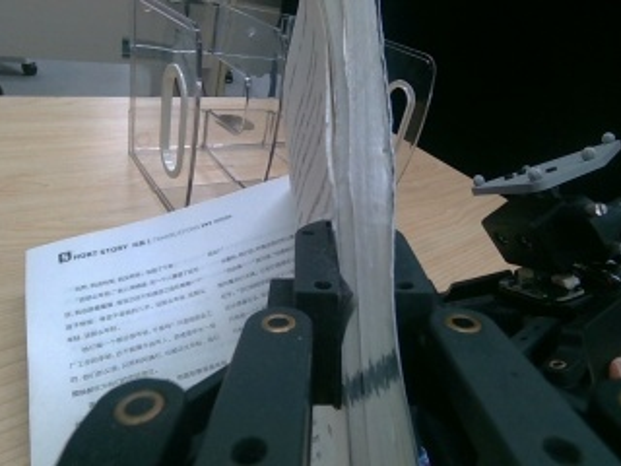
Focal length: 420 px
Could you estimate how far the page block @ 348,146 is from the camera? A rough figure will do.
Around 8 cm.
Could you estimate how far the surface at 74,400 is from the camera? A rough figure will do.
Around 19 cm.
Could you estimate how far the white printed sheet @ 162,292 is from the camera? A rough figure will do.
Around 23 cm.
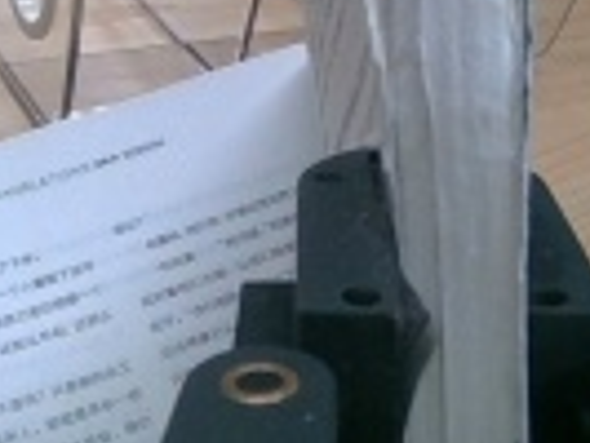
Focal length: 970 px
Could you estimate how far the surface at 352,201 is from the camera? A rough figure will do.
Around 10 cm.
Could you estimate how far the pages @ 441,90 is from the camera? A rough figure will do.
Around 8 cm.
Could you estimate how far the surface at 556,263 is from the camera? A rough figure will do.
Around 9 cm.
